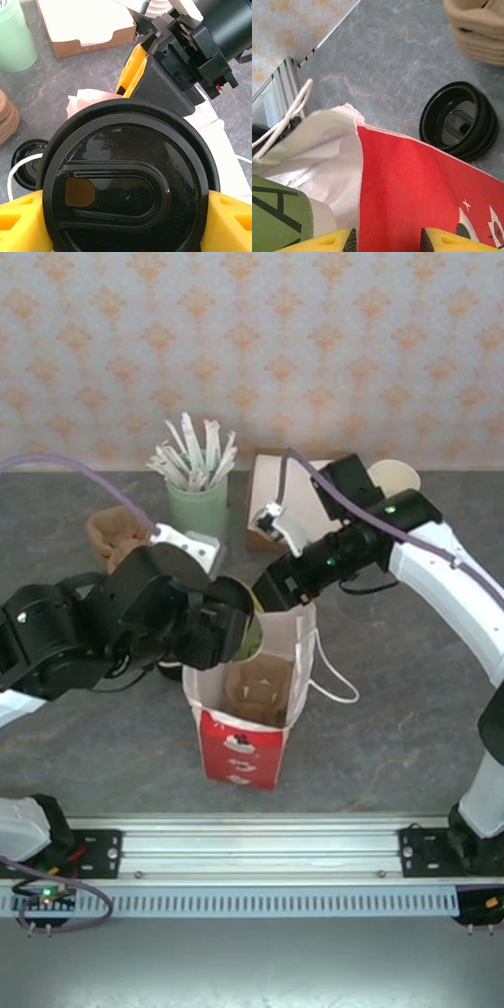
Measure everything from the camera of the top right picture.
Query: How far do I shift left or right to line up with the loose black lids @ column 460, row 121, in centimeters?
Result: 8.5 to the right
Query: How far in front of the tool tip does the loose black lids @ column 460, row 121 sit along the gripper's axis, ignoring sideways offset, in centimeters?
Result: 20.3
